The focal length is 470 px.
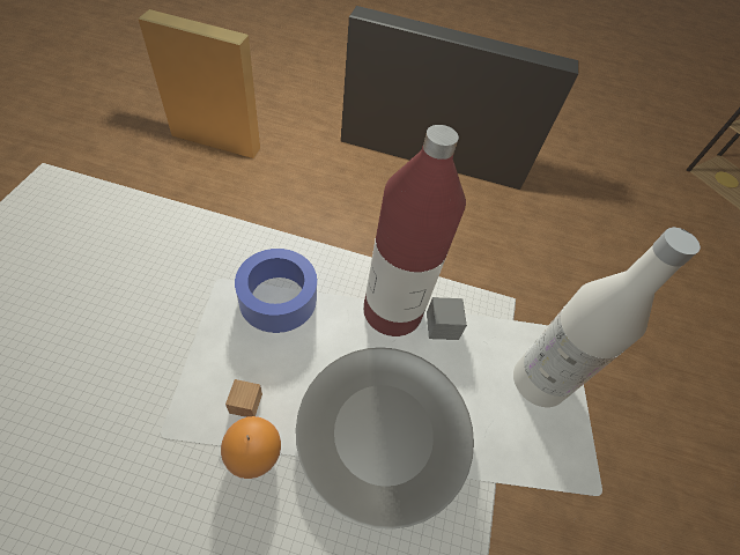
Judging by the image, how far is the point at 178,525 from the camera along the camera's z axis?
49.8cm

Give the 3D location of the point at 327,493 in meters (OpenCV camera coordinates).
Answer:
(-0.047, 0.238, 0.514)

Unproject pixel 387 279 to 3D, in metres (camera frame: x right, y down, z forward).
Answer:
(0.021, 0.002, 0.558)

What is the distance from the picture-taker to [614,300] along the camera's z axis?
17.89 inches

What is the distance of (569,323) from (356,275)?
0.320 meters

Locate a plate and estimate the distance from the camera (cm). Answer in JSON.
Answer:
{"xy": [384, 437], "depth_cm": 57.0}

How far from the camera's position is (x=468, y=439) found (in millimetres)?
563

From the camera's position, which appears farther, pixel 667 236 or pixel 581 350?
pixel 581 350

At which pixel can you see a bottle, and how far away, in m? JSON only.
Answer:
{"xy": [599, 323], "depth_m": 0.468}

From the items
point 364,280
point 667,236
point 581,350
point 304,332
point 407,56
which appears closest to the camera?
point 667,236

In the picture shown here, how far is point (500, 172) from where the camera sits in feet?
6.027

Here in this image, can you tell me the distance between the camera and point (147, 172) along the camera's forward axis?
171.6 centimetres

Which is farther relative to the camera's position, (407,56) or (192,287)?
(407,56)

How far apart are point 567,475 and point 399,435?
21.1cm

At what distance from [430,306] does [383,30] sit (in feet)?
3.993

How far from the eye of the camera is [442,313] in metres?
0.636

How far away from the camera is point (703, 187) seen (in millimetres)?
2014

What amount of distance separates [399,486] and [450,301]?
0.248 metres

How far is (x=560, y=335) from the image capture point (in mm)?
521
